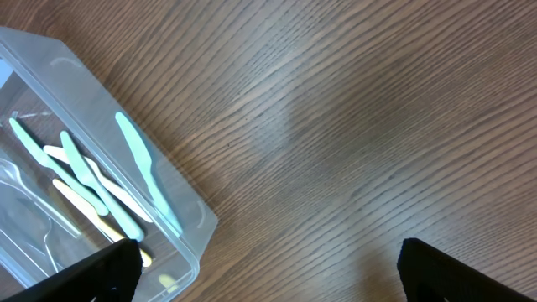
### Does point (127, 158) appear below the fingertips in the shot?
No.

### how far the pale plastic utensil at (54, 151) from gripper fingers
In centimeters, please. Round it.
~38 cm.

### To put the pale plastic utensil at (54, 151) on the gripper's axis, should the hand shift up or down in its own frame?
Down.

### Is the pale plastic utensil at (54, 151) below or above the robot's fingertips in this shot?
Above.

